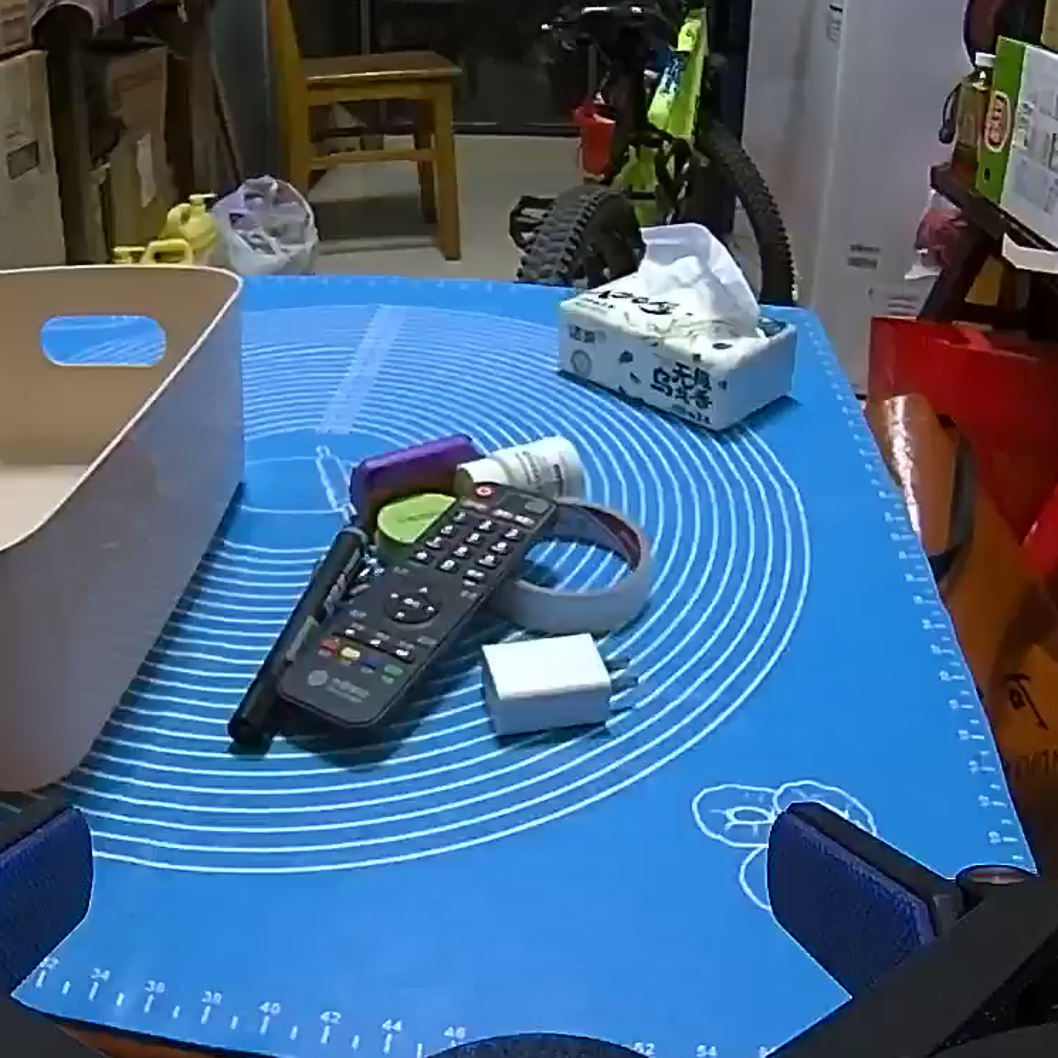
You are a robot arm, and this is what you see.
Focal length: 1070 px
- Would moving the tape roll rightward in the camera view bring it horizontally closer to the black remote?
= no
- If I tell someone standing where the camera is to look left of the black remote to find the tape roll, is that correct advice?
= no
